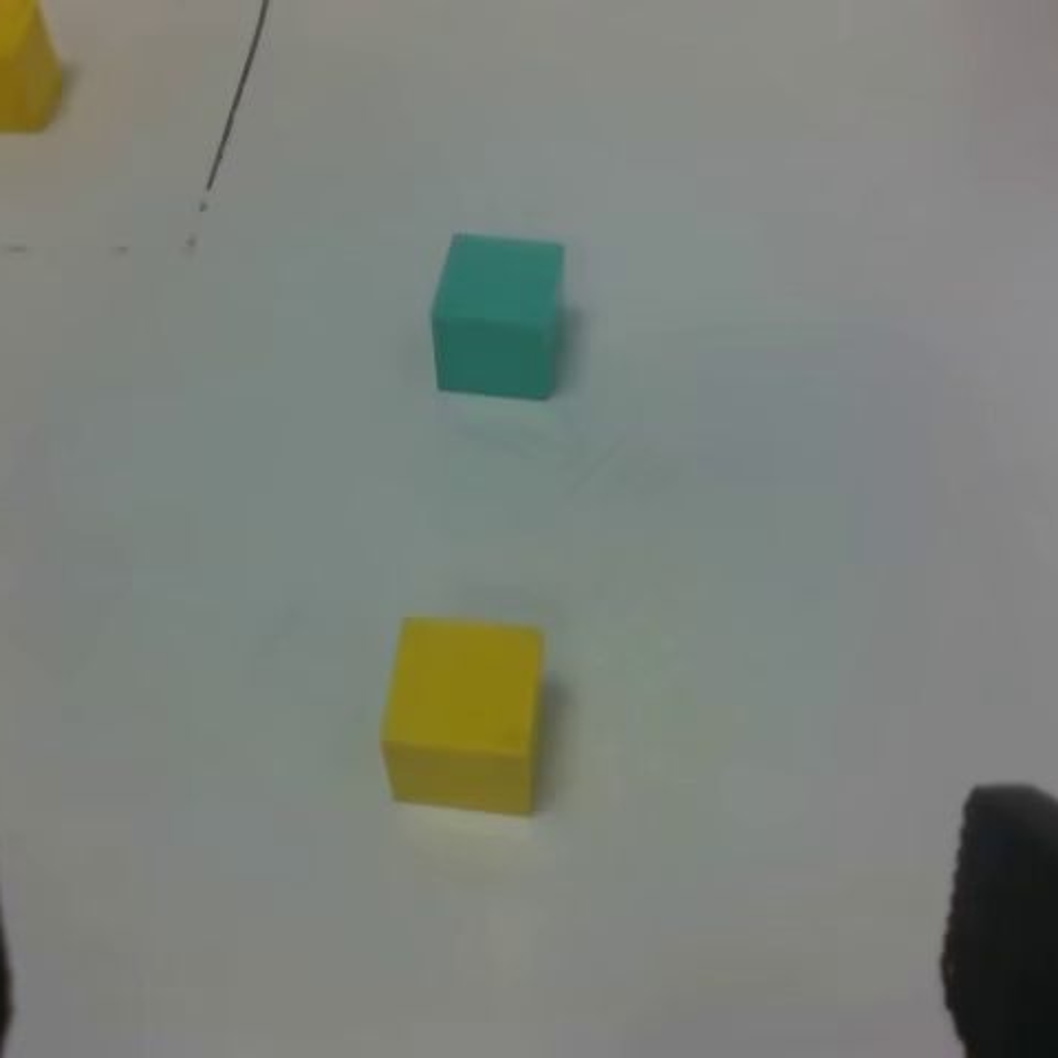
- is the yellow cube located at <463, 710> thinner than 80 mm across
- yes
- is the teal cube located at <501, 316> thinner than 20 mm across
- no
